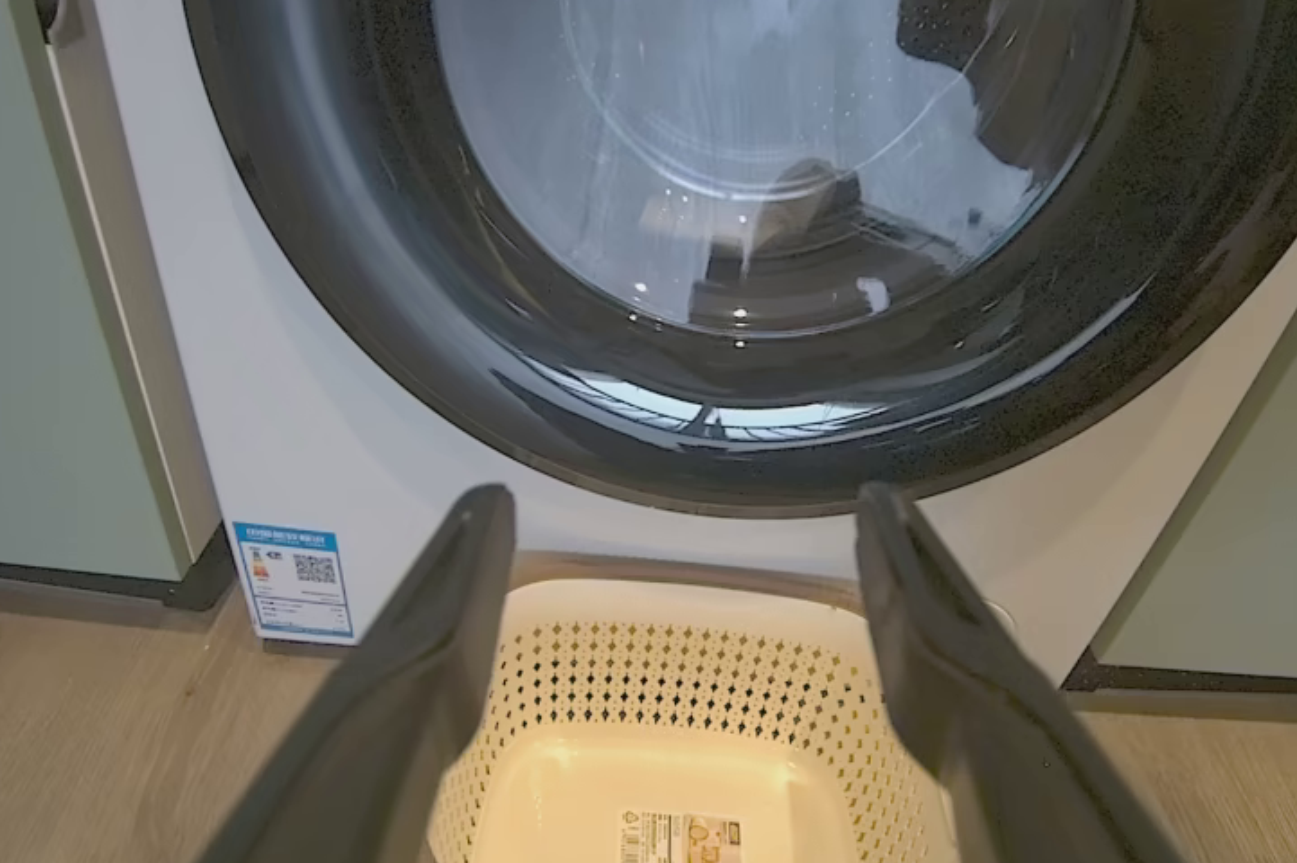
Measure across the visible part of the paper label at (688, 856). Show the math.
Physical size ≈ 7.6 cm
Edges: (620, 852), (742, 860)
Size in the image = √((742 − 620)² + (860 − 852)²) = 122 px
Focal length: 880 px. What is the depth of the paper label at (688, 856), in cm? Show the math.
Depth = focal length × physical size / size in the image = 880 × 7.6 / 122 = 54.8 cm
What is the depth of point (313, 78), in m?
0.35
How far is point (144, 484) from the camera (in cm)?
52.8
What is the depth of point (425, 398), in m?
0.44
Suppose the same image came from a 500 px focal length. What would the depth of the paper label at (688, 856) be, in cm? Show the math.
Depth = focal length × physical size / size in the image = 500 × 7.6 / 122 = 31.1 cm
